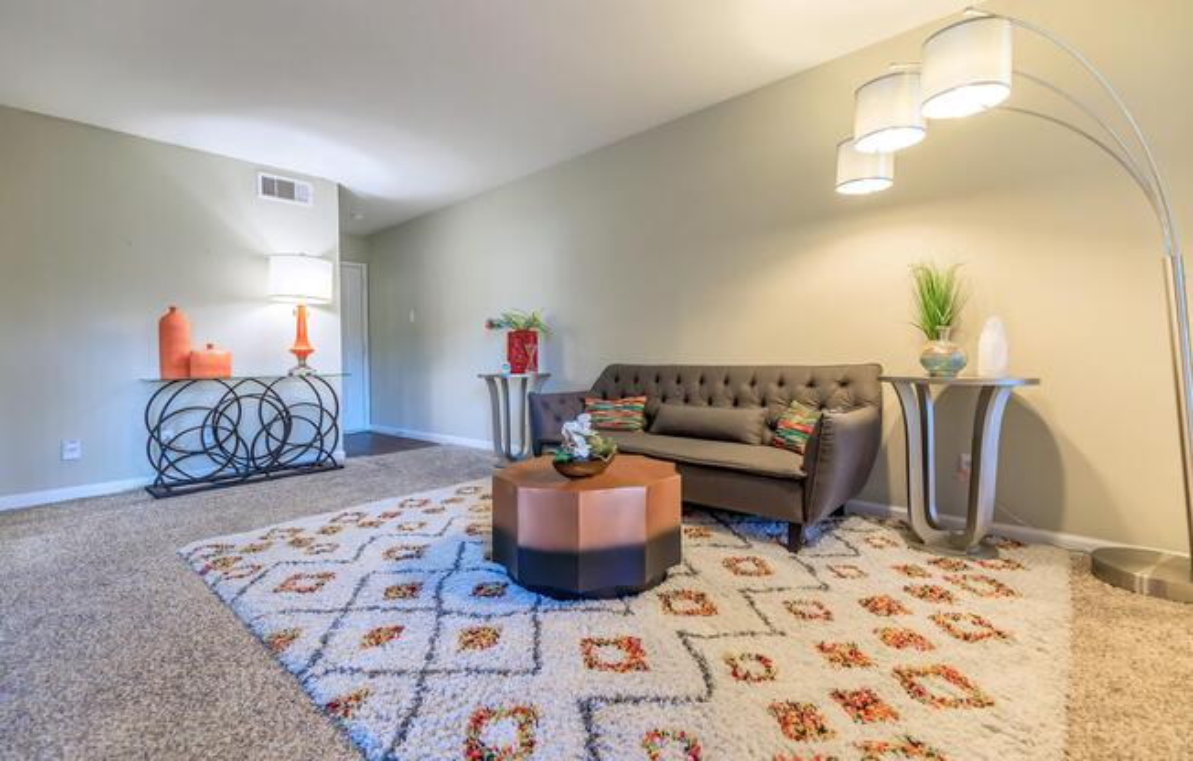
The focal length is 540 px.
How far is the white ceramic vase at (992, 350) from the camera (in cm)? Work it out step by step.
Edge pixels: (992, 315), (992, 378)
Physical span ≈ 27.5 cm
Span in pixels = 378 - 315 = 63 px
Depth = focal length × physical span / span in pixels = 540 × 27.5 / 63 = 235.7 cm
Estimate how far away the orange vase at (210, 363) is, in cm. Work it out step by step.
Edge pixels: (188, 361), (232, 361)
Physical span ≈ 31.4 cm
Span in pixels = 232 - 188 = 44 px
Depth = focal length × physical span / span in pixels = 540 × 31.4 / 44 = 385.4 cm
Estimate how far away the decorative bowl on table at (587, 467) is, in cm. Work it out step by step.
Edge pixels: (552, 465), (613, 459)
Physical span ≈ 23.5 cm
Span in pixels = √((613 - 552)² + (465 - 459)²) = 61 px
Depth = focal length × physical span / span in pixels = 540 × 23.5 / 61 = 208.0 cm
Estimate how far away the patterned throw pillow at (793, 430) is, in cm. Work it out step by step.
Edge pixels: (803, 404), (785, 449)
Physical span ≈ 26.0 cm
Span in pixels = √((803 - 785)² + (449 - 404)²) = 48 px
Depth = focal length × physical span / span in pixels = 540 × 26.0 / 48 = 292.5 cm
